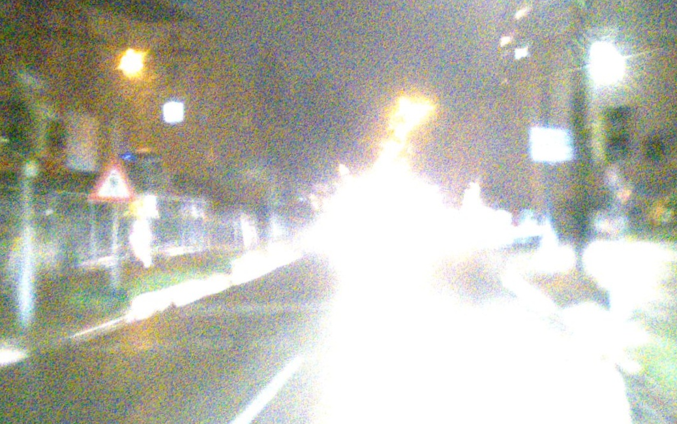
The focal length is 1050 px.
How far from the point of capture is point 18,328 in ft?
48.3

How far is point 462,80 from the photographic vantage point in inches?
983

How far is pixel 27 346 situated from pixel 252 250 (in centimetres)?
2368

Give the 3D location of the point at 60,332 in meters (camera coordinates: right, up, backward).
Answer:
(-3.68, -1.54, -14.58)

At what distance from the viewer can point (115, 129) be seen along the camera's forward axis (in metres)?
18.9

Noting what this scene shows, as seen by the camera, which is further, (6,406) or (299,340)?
(299,340)

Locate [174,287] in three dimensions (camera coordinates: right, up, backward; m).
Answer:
(-3.26, -1.43, -21.57)

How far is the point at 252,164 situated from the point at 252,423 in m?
30.3

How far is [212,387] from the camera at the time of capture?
9.60 m

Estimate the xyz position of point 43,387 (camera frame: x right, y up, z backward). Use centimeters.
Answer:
(-270, -153, -1006)

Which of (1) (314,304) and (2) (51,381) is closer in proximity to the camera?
(2) (51,381)

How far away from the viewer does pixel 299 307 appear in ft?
57.0

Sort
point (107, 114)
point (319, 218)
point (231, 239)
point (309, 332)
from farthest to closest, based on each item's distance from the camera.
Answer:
point (319, 218) → point (231, 239) → point (107, 114) → point (309, 332)

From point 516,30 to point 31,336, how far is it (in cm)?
1432

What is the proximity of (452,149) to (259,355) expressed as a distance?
1419 centimetres

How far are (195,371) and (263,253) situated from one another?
952 inches

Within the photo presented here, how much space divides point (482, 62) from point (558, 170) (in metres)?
3.06

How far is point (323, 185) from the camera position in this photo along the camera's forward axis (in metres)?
71.2

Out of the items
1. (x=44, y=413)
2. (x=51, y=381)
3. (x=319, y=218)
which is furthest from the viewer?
(x=319, y=218)

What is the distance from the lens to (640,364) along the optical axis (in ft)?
32.7

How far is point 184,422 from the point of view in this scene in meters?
7.94

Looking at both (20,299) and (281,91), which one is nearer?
(20,299)

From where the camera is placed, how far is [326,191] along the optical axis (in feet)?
234
